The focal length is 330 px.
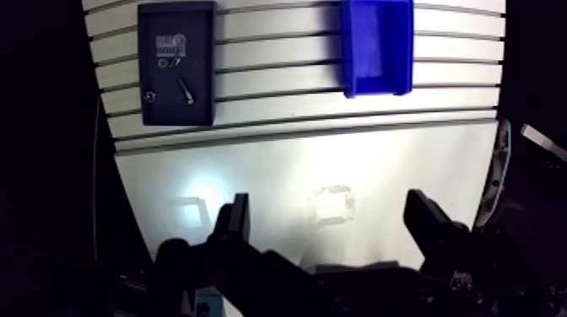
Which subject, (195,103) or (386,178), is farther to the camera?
(386,178)

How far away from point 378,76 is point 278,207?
31.7cm

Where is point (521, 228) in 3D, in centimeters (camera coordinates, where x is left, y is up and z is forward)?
(-209.2, -56.1, 206.5)

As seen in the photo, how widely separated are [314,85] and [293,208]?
24.9 cm

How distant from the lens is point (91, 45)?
48.4 centimetres

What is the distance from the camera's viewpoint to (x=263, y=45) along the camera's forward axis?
1.667 feet

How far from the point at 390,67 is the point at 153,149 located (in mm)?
455

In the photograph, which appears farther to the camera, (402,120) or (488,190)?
(488,190)

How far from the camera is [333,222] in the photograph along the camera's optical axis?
0.666 meters

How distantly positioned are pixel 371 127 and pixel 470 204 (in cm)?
34.7

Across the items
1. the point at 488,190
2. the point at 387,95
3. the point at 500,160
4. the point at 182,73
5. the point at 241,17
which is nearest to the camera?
the point at 241,17

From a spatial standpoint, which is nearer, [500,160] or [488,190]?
[500,160]

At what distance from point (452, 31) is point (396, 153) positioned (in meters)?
0.262

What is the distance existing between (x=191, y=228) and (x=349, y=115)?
392mm

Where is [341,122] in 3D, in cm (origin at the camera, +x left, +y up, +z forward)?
(-12.7, 7.1, 57.7)

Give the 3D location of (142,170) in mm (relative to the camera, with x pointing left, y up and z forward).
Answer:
(250, -17, 592)

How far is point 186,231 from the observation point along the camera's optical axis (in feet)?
2.177

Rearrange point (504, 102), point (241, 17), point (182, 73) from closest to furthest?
point (241, 17) → point (182, 73) → point (504, 102)

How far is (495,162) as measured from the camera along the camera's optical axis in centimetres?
61.4

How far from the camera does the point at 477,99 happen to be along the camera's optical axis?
55.8 centimetres

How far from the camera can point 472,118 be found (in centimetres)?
57.8

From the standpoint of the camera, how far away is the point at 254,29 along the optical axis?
1.625ft

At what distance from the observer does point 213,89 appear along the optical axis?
1.674 ft
